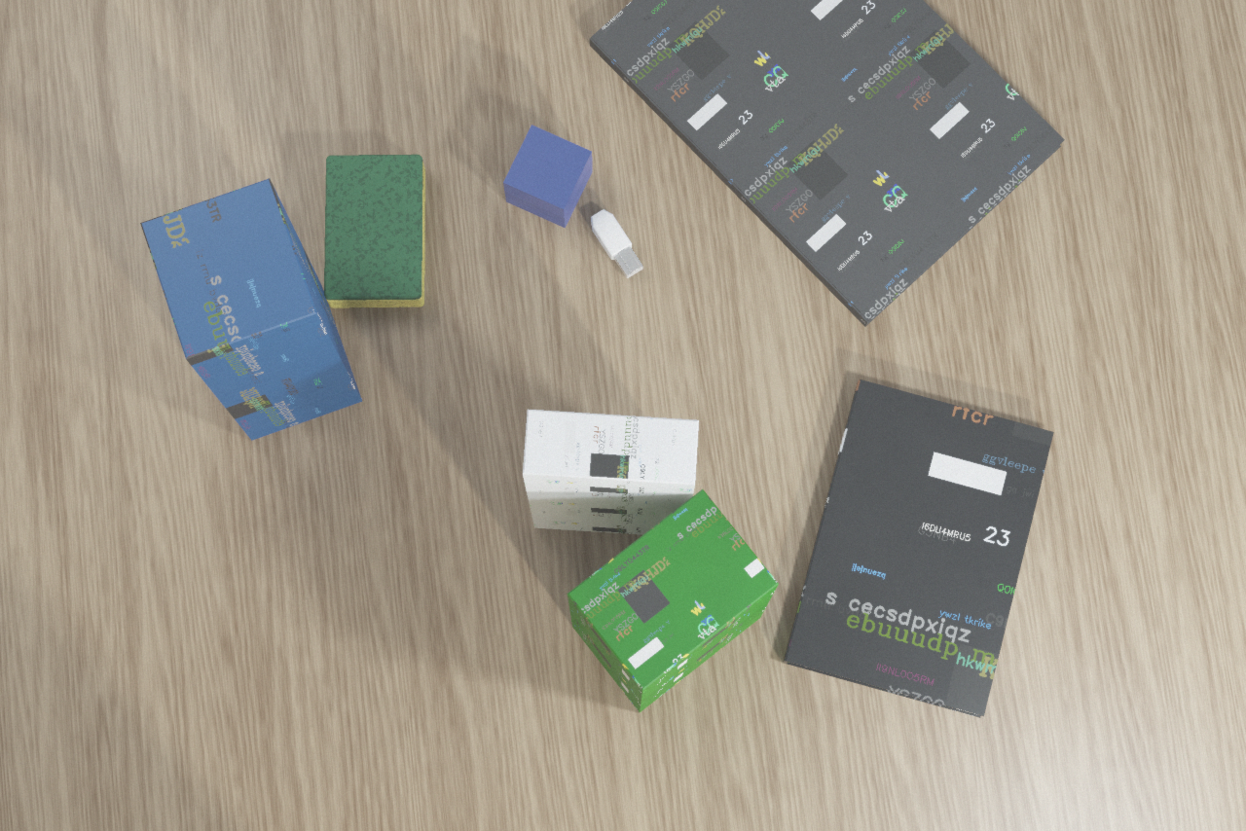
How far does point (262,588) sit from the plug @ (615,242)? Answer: 1.0 feet
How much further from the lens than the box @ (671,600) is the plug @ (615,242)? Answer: 0.6 feet
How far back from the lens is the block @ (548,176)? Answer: 4.5 feet
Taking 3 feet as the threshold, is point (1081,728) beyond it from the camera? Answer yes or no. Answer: yes
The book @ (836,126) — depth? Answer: 4.6 feet
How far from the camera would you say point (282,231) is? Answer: 3.9 feet
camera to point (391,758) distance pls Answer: 4.4 feet
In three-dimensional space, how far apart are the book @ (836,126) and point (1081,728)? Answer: 1.3 feet
